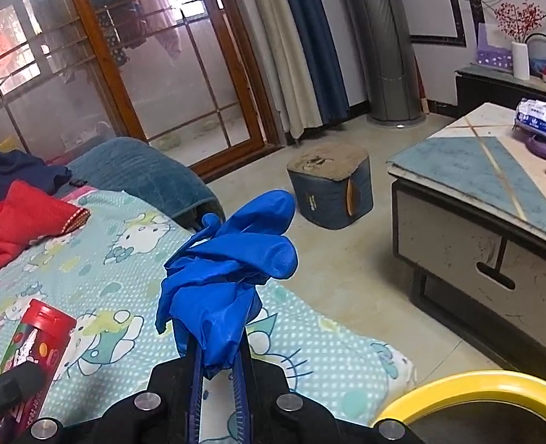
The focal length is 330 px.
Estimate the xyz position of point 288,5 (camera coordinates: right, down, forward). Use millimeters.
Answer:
(141, -1242, 1629)

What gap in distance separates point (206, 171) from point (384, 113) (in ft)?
4.115

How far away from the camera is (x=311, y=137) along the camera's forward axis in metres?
2.180

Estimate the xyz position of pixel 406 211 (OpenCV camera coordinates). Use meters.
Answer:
(0.320, -0.030, 0.750)

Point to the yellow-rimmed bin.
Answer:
[491,382]

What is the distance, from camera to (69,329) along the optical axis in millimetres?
162

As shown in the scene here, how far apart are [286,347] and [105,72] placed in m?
1.775

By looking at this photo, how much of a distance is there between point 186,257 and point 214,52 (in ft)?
6.747

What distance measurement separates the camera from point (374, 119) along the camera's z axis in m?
2.212

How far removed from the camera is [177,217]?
0.890 m

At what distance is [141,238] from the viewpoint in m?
0.411

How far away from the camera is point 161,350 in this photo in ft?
0.829

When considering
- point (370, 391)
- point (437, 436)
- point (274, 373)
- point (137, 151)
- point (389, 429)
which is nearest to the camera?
point (389, 429)

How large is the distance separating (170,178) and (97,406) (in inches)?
31.02

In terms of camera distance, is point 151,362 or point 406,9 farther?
point 406,9

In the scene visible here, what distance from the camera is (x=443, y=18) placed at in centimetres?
164.1

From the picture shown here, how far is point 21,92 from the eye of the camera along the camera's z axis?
1286 mm

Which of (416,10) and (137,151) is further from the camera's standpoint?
(416,10)

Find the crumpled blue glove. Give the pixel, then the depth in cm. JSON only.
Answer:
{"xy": [226, 273], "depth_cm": 11.1}
